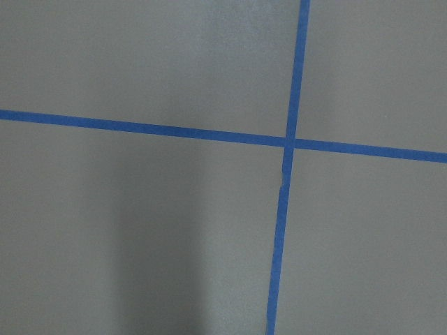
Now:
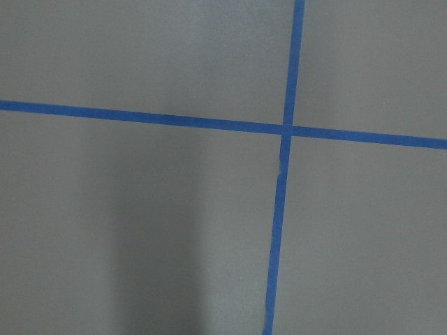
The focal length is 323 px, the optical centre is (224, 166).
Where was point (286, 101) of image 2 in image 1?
[289, 114]
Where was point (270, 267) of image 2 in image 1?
[272, 278]
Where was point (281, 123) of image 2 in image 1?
[283, 135]
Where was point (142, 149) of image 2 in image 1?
[146, 159]
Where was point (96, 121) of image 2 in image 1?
[101, 131]
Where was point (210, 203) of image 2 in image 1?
[213, 214]
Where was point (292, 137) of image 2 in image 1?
[295, 149]
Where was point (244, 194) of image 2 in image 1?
[247, 205]
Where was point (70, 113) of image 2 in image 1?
[75, 123]
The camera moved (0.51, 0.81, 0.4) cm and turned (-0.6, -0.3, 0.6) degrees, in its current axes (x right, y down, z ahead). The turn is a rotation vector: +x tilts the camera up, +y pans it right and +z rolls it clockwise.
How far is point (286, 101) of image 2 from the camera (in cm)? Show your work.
Same point in image 1: (289, 114)
Lens distortion: small
Corrected for the turn = (289, 114) rotated by (0.6, 0.3, -0.6) degrees = (290, 110)
Parallax in y = 110 - 101 = 9 px, too small to triangulate
Estimated depth ≈ 32.8 cm
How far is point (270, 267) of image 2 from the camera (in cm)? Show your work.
Same point in image 1: (272, 278)
Lens distortion: small
Corrected for the turn = (272, 278) rotated by (0.6, 0.3, -0.6) degrees = (275, 274)
Parallax in y = 274 - 267 = 7 px, too small to triangulate
Estimated depth ≈ 33.6 cm
